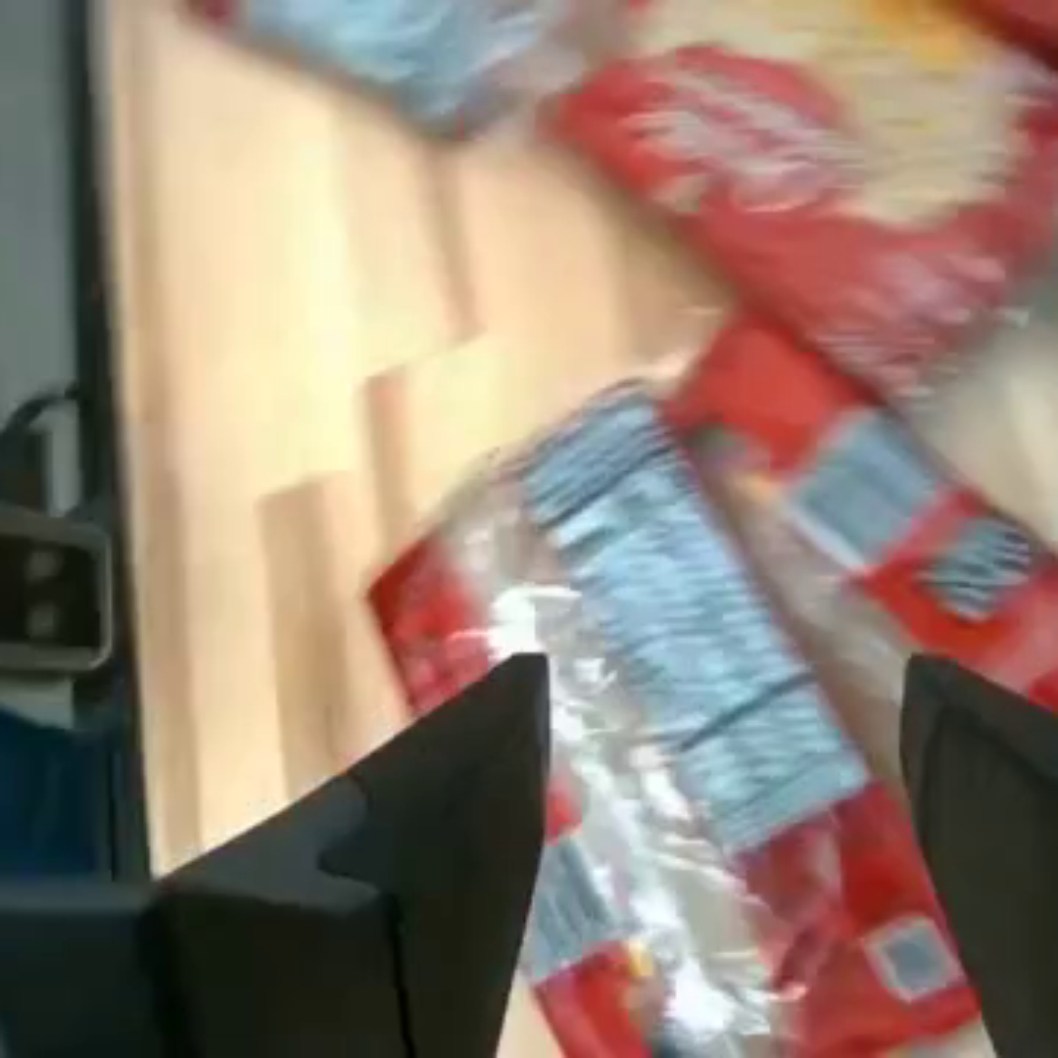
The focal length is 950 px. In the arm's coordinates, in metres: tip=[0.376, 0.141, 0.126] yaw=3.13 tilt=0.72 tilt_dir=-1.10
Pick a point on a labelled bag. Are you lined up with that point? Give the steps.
Labelled bag: at (671, 636)
Where the gripper would land if lowered straight down: (898, 748)
Error right in the image ~ -0.058 m
Error up in the image ~ 0.031 m
Image right, in the arm's axes = (cos(yaw), sin(yaw)) = (cos(3.13), sin(3.13)) = (-1.000, 0.012)
Image up, in the arm's axes = (-sin(yaw), cos(yaw)) = (-0.012, -1.000)
Move = error right * image right + error up * image up = -0.058 * (-1.000, 0.012) + 0.031 * (-0.012, -1.000) = (0.058, -0.032) m
New position = tip + move = (0.376, 0.141) + (0.058, -0.032) = (0.434, 0.109) m
Length of the move = sqrt(0.058**2 + (-0.032)**2) = 0.066 m
Lined up (within 0.02 m)? 0.066 >= 0.02, so no
